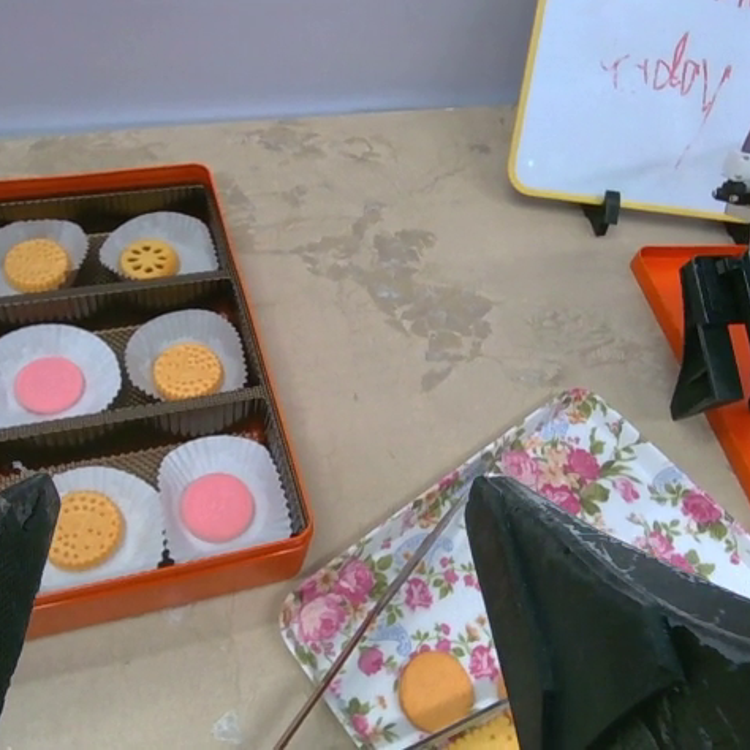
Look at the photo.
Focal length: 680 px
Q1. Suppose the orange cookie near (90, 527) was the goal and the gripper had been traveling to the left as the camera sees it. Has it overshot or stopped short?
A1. Stopped short

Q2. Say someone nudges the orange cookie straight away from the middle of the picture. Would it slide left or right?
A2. Left

